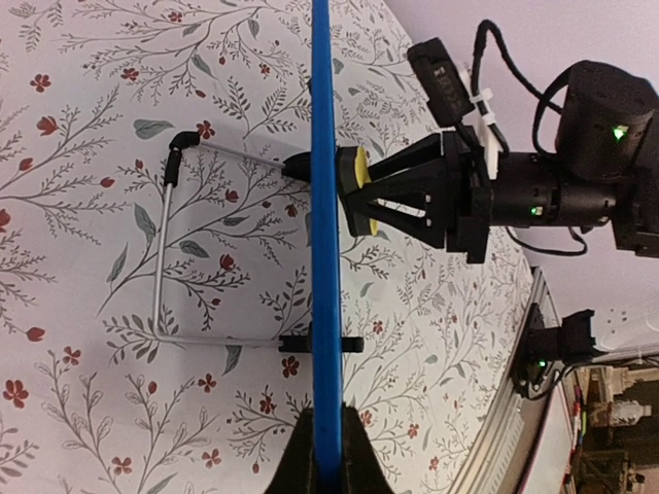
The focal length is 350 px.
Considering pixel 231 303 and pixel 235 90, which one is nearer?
pixel 231 303

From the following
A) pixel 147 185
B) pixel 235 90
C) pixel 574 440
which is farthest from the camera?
pixel 574 440

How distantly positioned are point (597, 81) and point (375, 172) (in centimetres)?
17.7

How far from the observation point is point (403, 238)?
384mm

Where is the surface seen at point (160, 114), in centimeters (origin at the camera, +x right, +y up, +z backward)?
(-12.9, 9.9, -24.0)

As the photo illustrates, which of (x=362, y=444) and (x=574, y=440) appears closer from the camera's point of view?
(x=362, y=444)

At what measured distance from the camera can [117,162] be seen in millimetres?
212

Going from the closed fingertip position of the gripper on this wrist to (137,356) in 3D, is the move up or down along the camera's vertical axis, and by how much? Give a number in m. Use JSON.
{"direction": "down", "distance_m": 0.020}

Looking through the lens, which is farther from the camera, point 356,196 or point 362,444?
point 356,196

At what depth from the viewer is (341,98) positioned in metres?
0.383

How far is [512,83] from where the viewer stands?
0.542 m

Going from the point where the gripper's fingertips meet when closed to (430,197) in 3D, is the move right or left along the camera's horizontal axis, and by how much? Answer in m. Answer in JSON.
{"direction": "right", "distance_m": 0.069}

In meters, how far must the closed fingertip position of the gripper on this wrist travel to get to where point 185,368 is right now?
0.152

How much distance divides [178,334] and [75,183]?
123 mm

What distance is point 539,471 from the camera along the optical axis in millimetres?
493

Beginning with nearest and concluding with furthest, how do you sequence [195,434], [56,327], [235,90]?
[56,327] → [195,434] → [235,90]

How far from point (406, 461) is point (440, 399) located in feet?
0.280

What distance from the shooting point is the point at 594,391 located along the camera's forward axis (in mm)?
908

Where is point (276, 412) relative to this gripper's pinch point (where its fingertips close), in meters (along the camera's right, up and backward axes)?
(-0.038, -0.075, -0.147)

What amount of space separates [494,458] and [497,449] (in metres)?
0.016

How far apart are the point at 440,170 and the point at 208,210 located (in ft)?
0.544

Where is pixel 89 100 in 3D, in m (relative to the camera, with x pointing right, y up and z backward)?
(-0.175, 0.105, -0.203)

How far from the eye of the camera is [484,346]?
448 millimetres

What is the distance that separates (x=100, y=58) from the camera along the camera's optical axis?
213mm

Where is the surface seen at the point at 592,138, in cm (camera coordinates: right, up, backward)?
(15.4, 6.0, -15.7)

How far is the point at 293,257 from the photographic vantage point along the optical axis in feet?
0.943

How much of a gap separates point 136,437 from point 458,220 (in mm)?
249
